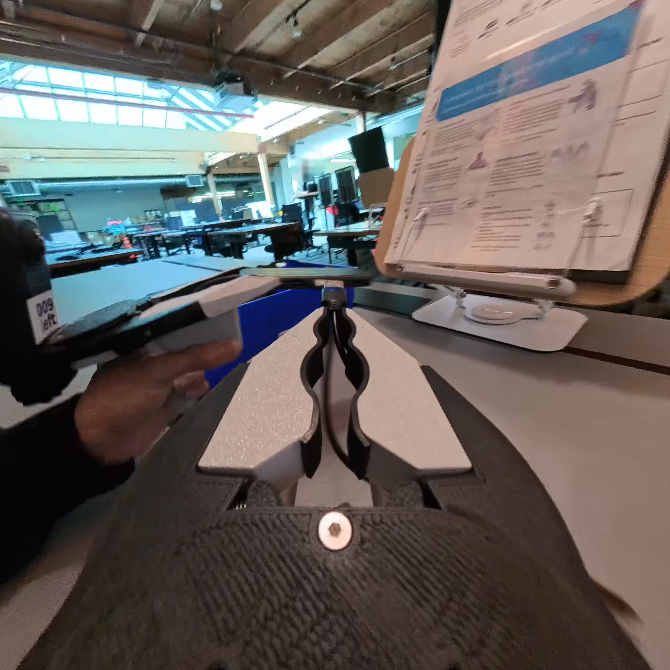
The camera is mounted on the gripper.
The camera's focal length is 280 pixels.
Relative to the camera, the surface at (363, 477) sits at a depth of 78 mm.
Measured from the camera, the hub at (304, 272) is 246 mm away.
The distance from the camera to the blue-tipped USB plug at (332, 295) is 156 mm.
